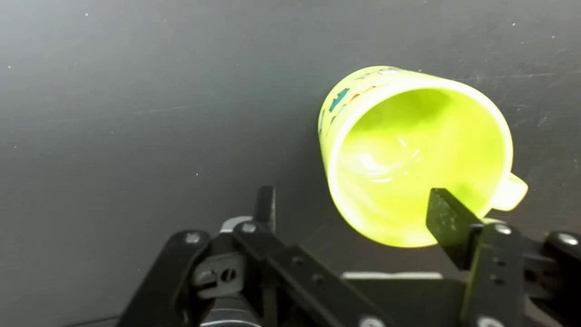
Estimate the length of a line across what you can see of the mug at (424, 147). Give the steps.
Physical size ~ 8.3 cm
Opposite edges: (327, 179), (505, 121)
Apparent size = sqrt((505 - 327)**2 + (179 - 121)**2) = 187 px
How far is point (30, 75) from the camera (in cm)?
23.7
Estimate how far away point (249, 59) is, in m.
0.232
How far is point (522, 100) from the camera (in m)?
0.241
